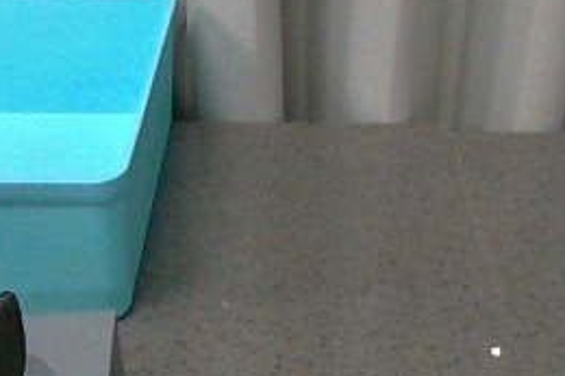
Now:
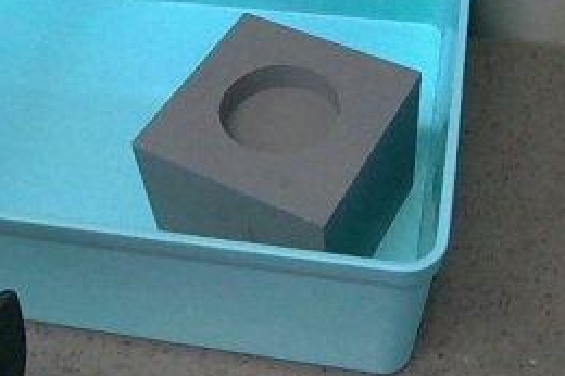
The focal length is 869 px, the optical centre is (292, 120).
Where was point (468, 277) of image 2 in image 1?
[178, 260]
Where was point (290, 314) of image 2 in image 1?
[25, 255]
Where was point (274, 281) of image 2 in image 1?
[9, 217]
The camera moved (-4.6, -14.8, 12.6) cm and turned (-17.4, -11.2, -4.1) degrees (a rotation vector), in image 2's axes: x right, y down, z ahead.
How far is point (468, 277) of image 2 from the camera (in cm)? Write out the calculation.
In image 1: (178, 260)
Lens distortion: small
With the camera's turn undone = (178, 260) rotated by (17.4, 11.2, 4.1) degrees = (350, -9)
Shift in y = -9 − 277 = -286 px
Pixels from centre = -9 − 120 = -129 px
Depth = (focal length × move down − pixels from centre × move ahead) / shift = (869 × (-14.8) − (-129) × 12.6) / (-286) = (-12861.2 − (-1625.4)) / (-286) = -11235.8 / (-286) = 39.3 cm
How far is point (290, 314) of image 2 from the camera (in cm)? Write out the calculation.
In image 1: (25, 255)
Lens distortion: small
With the camera's turn undone = (25, 255) rotated by (17.4, 11.2, 4.1) degrees = (204, -24)
Shift in y = -24 − 314 = -338 px
Pixels from centre = -24 − 120 = -144 px
Depth = (focal length × move down − pixels from centre × move ahead) / shift = (869 × (-14.8) − (-144) × 12.6) / (-338) = (-12861.2 − (-1814.4)) / (-338) = -11046.8 / (-338) = 32.7 cm
